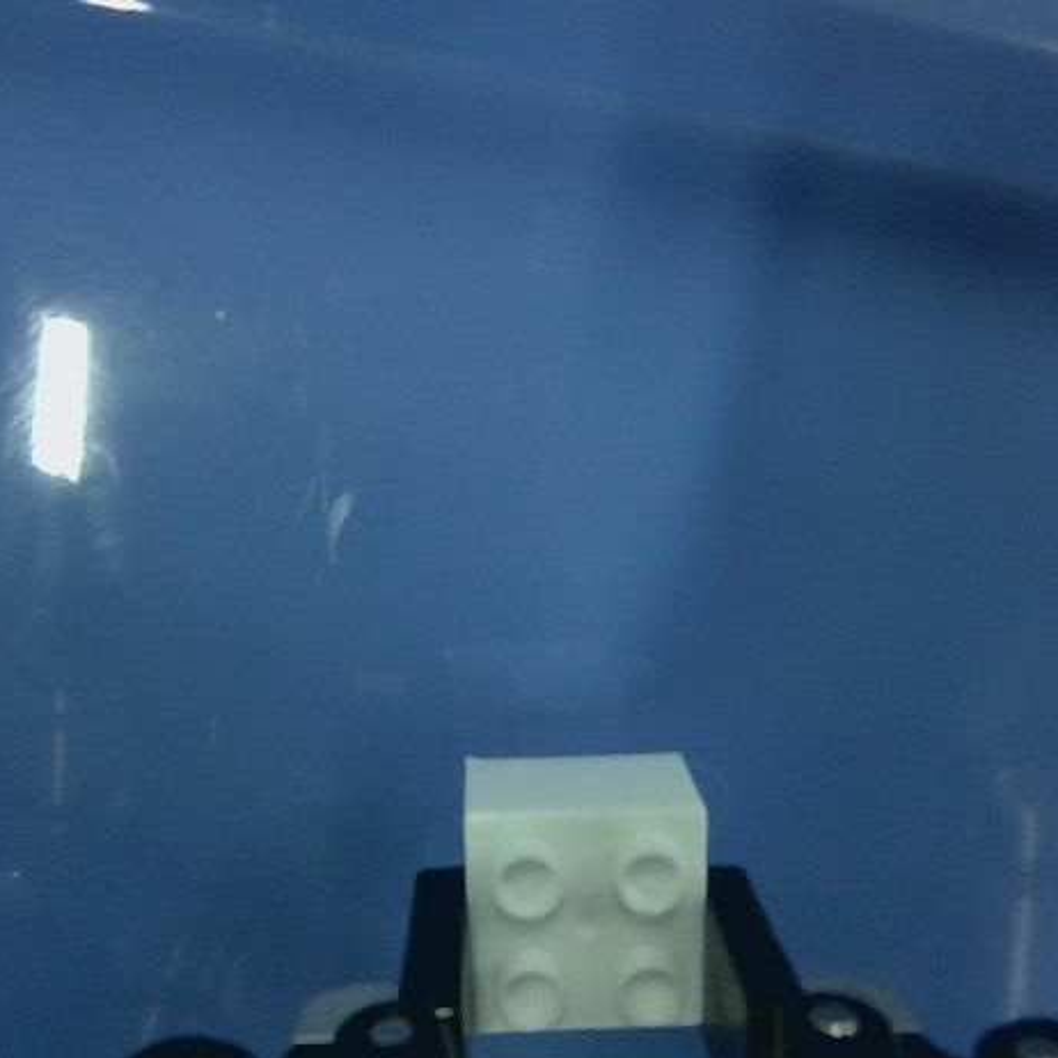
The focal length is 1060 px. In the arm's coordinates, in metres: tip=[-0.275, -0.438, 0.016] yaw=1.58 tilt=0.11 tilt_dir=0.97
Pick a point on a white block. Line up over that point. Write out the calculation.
White block: at (582, 880)
Where the gripper would land: (557, 863)
Offset right in the picture ≈ -0.002 m
Offset up in the picture ≈ 0.018 m
Picture right, in the arm's axes = (cos(yaw), sin(yaw)) = (cos(1.58), sin(1.58)) = (-0.009, 1.000)
Picture up, in the arm's axes = (-sin(yaw), cos(yaw)) = (-1.000, -0.009)
Move = offset right × picture right + offset up × picture up = -0.002 × (-0.009, 1.000) + 0.018 × (-1.000, -0.009) = (-0.018, -0.002) m
New position = tip + move = (-0.275, -0.438) + (-0.018, -0.002) = (-0.293, -0.440) m
Length of the move = √((-0.018)² + (-0.002)²) = 0.018 m
Lined up before moving (within 0.02 m)? 0.018 < 0.02, so yes
